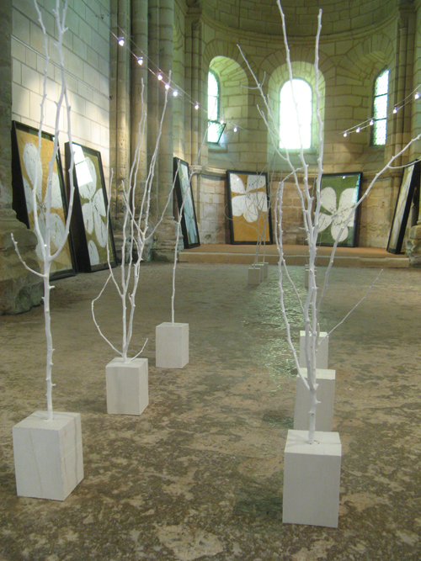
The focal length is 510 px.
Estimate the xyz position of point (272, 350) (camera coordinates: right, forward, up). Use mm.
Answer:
(396, 3270, -448)

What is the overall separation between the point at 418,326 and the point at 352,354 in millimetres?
1103

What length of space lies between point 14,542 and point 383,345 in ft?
8.81

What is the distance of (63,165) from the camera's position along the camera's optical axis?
7.10m

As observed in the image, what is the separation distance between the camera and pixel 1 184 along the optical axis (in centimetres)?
444

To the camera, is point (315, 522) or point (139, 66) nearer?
point (315, 522)

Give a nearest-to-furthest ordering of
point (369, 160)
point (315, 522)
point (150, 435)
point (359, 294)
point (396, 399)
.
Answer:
point (315, 522), point (150, 435), point (396, 399), point (359, 294), point (369, 160)

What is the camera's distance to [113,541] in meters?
1.31

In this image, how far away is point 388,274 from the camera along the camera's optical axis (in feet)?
26.1

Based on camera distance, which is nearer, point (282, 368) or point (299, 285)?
point (282, 368)

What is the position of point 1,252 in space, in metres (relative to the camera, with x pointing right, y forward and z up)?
(-1.72, 4.20, 0.23)

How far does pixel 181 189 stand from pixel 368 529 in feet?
31.7

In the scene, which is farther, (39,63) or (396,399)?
(39,63)

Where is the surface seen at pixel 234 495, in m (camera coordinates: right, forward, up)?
(0.07, 1.54, -0.65)

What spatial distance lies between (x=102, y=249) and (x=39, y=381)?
18.4ft

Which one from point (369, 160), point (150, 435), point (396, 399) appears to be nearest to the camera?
point (150, 435)

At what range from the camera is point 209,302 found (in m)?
5.02

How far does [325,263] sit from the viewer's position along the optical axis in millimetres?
9695

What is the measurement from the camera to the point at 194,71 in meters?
12.1

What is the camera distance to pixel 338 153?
13.4m

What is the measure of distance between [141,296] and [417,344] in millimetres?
2833

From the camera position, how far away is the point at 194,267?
8.59 meters

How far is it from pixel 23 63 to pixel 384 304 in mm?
4935
